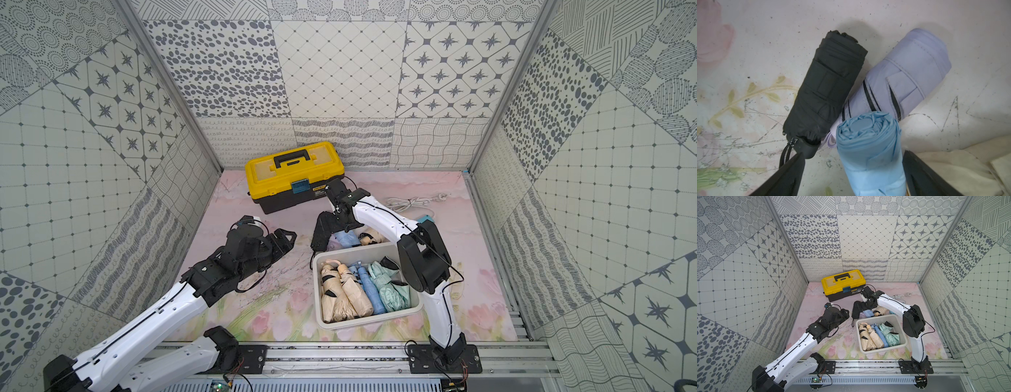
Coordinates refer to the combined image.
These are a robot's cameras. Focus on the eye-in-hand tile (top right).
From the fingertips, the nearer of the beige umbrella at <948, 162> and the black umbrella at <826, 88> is the black umbrella.
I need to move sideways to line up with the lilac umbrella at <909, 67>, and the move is 59 mm right.
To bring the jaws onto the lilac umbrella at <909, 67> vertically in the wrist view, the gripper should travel 61 mm up.
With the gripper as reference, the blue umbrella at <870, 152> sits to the right.
